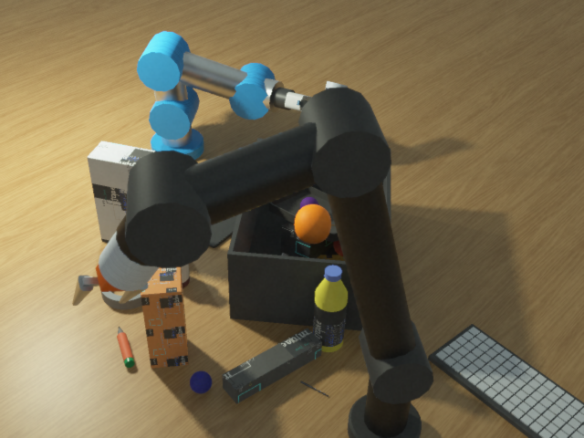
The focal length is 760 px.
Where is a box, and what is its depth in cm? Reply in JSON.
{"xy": [165, 318], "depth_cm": 131.8}
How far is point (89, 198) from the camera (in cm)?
179.2
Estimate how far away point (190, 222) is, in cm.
82.0
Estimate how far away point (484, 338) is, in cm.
144.6
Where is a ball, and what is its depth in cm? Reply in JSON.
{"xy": [201, 382], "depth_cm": 132.5}
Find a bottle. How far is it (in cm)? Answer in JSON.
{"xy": [330, 310], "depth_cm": 136.4}
